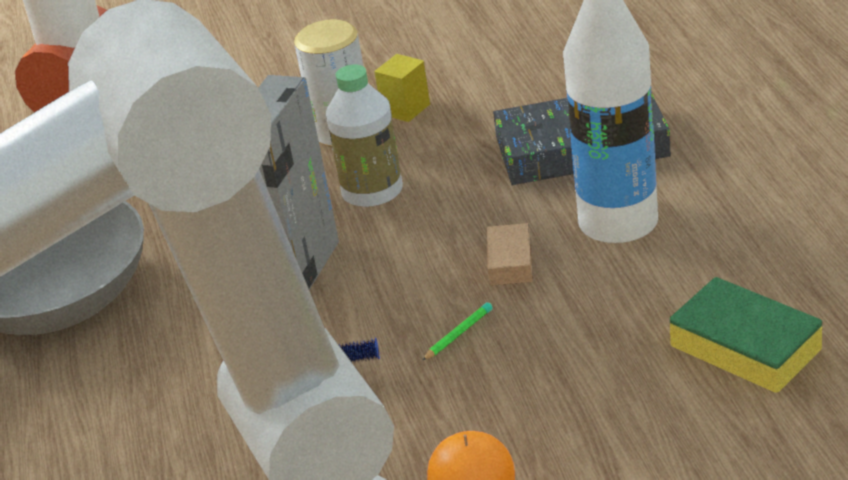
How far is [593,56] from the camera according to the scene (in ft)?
4.514

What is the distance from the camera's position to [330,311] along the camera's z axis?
1.458 metres

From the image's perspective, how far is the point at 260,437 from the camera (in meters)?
1.074

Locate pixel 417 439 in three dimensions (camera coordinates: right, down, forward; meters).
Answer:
(-0.005, 0.165, 1.306)

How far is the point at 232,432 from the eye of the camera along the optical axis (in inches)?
52.85

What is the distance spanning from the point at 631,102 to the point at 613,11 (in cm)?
8.5

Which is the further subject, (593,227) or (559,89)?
(559,89)

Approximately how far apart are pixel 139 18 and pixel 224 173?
4.25 inches

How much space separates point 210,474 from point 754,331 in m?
0.466

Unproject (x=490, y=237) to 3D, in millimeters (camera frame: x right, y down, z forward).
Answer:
(62, -2, 1483)

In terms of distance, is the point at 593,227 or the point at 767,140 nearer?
the point at 593,227

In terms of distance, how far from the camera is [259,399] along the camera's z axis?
1.070 m

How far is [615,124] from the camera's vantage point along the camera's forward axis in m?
1.408

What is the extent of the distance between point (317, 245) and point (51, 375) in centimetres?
27.2

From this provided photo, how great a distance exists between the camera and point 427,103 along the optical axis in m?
1.725

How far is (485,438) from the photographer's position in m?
1.211

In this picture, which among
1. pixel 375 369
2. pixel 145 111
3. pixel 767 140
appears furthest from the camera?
pixel 767 140
